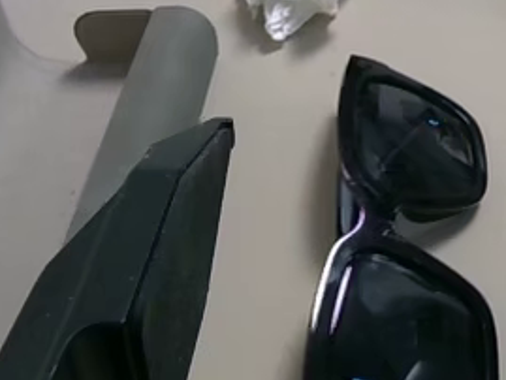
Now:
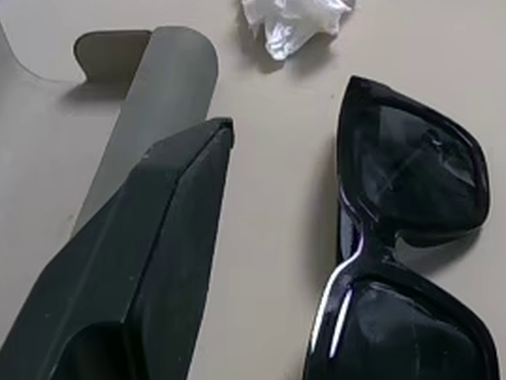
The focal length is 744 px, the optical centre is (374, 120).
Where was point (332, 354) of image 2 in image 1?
[333, 326]
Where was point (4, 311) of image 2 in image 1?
[8, 285]
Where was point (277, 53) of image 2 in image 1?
[276, 34]
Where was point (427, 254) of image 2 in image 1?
[427, 229]
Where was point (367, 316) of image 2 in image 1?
[368, 289]
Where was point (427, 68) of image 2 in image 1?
[425, 49]
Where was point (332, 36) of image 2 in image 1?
[330, 17]
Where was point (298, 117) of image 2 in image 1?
[297, 96]
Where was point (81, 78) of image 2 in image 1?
[82, 57]
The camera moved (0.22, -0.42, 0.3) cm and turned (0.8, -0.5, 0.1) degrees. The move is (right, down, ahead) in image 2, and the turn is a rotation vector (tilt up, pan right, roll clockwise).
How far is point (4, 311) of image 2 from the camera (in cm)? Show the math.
Same point in image 1: (8, 285)
Lens distortion: small
With the camera's turn undone = (8, 285) rotated by (-0.8, 0.5, -0.1) degrees = (15, 296)
Parallax in y = 296 - 311 = -15 px
Pixels from centre = 296 - 120 = 176 px
Depth = (focal length · move down - pixels from centre · move ahead) / parallax = (744 · (-0.42) - 176 · 0.3) / (-15) = (-312.48 - 52.8) / (-15) = -365.28 / (-15) = 24.4 cm
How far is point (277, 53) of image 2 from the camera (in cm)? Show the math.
Same point in image 1: (276, 34)
Lens distortion: small
With the camera's turn undone = (276, 34) rotated by (-0.8, 0.5, -0.1) degrees = (283, 45)
Parallax in y = 45 - 53 = -8 px, too small to triangulate
Depth by eye ≈ 31.3 cm
